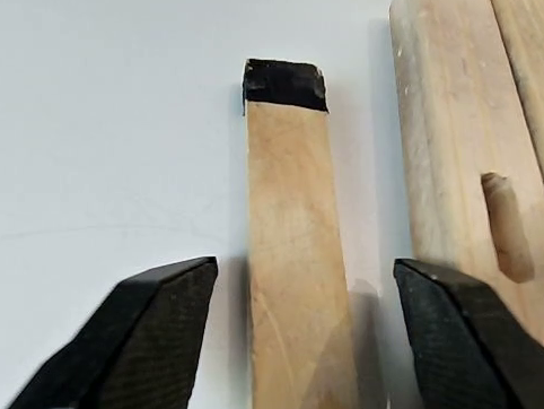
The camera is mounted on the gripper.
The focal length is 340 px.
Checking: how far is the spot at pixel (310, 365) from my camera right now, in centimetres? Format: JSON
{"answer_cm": 8.2}

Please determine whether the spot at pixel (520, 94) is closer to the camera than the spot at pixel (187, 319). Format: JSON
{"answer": false}

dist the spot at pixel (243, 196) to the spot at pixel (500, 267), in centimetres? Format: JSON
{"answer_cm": 8.6}

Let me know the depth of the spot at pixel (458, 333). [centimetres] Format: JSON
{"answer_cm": 5.9}

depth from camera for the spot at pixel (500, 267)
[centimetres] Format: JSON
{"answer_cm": 9.9}

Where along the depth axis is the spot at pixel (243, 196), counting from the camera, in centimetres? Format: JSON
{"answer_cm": 12.1}

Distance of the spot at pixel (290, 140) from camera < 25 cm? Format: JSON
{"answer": true}

